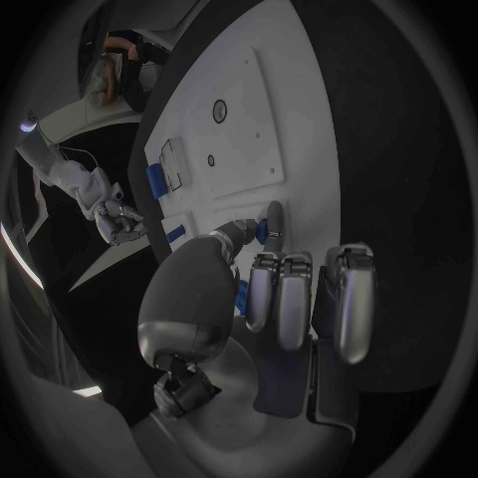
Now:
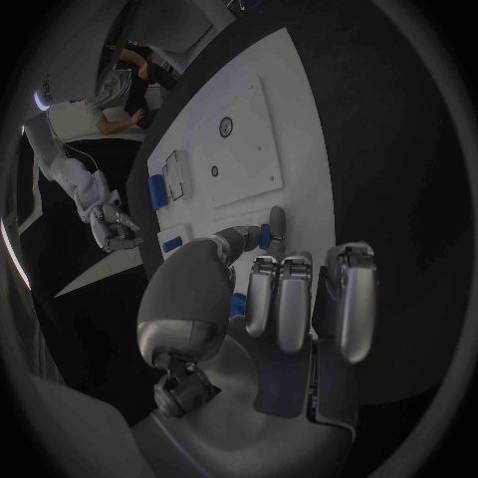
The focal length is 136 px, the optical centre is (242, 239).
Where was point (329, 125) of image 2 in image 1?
[339, 109]
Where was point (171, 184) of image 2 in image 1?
[169, 174]
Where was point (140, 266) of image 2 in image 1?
[150, 247]
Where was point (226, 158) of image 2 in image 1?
[222, 147]
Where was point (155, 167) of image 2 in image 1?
[153, 155]
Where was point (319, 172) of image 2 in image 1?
[326, 164]
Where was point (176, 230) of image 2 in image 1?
[179, 219]
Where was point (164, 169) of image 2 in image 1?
[161, 158]
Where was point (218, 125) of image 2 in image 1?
[211, 110]
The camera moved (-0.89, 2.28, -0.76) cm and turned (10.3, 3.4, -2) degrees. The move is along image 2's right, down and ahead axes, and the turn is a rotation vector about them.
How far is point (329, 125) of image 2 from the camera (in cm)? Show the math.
Same point in image 1: (339, 109)
Lens distortion: too large to triangulate
Estimated depth: about 10.2 cm
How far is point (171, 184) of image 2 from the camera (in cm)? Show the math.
Same point in image 1: (169, 174)
Lens distortion: too large to triangulate
Estimated depth: about 22.4 cm
